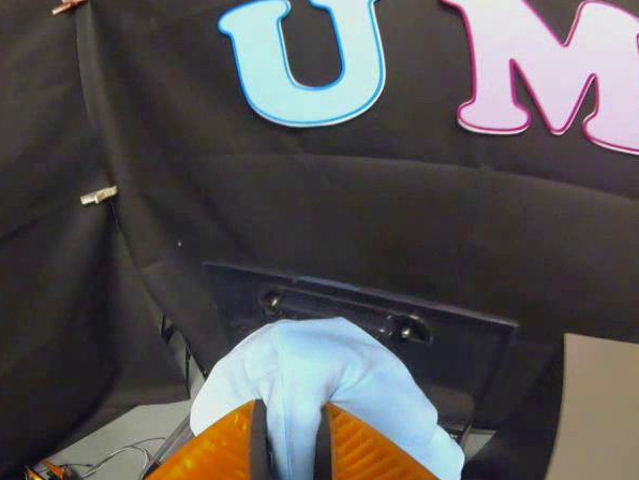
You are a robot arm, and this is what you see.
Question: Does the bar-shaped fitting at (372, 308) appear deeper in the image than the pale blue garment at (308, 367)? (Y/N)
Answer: Y.

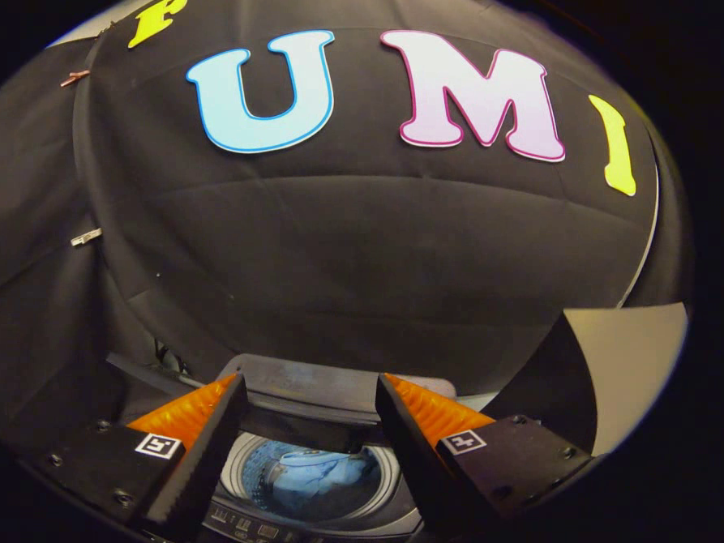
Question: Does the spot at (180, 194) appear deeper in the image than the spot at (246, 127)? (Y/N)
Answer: Y.

